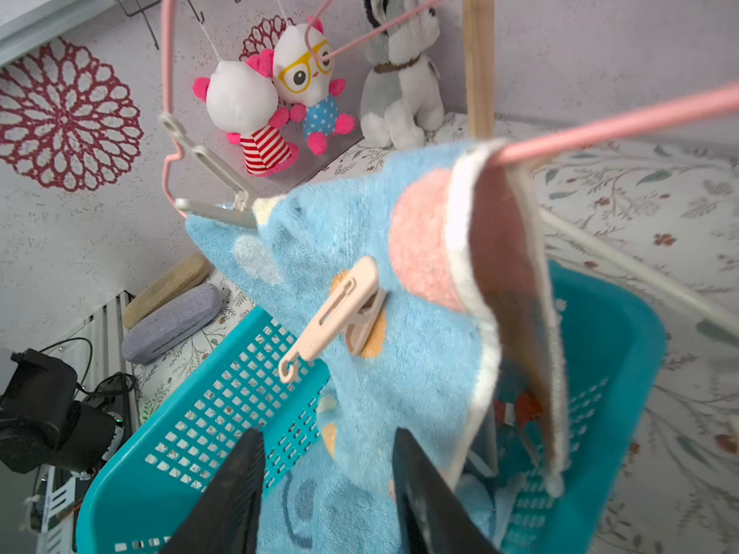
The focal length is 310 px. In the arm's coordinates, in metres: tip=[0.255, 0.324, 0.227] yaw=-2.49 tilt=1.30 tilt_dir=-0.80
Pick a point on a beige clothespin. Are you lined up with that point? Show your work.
Beige clothespin: pixel (350, 310)
Where the gripper would land if it went straight down: (433, 551)
Gap right in the picture ≈ 0.008 m (as if seen from straight overhead; perspective puts the point's pixel left of the landing spot)
Gap up in the picture ≈ 0.052 m
Picture right, in the arm's axes = (cos(yaw), sin(yaw)) = (cos(-2.49), sin(-2.49)) = (-0.795, -0.606)
Picture up, in the arm's axes = (-sin(yaw), cos(yaw)) = (0.606, -0.795)
Move = gap right × picture right + gap up × picture up = 0.008 × (-0.795, -0.606) + 0.052 × (0.606, -0.795) = (0.025, -0.046) m
New position = tip + move = (0.255, 0.324) + (0.025, -0.046) = (0.280, 0.278) m
Distance to move = √(0.025² + (-0.046)²) = 0.052 m
Lined up (within 0.02 m)? 0.052 ≥ 0.02, so no
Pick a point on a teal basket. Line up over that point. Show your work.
Teal basket: pixel (147, 489)
Where the gripper would land if it went straight down: (433, 551)
Gap right in the picture ≈ -0.220 m
Gap up in the picture ≈ 0.036 m
Picture right, in the arm's axes = (cos(yaw), sin(yaw)) = (cos(-2.49), sin(-2.49)) = (-0.795, -0.606)
Picture up, in the arm's axes = (-sin(yaw), cos(yaw)) = (0.606, -0.795)
Move = gap right × picture right + gap up × picture up = -0.220 × (-0.795, -0.606) + 0.036 × (0.606, -0.795) = (0.197, 0.105) m
New position = tip + move = (0.255, 0.324) + (0.197, 0.105) = (0.452, 0.429) m
Distance to move = √(0.197² + 0.105²) = 0.223 m
Lined up to begin with (within 0.02 m)? 0.223 ≥ 0.02, so no
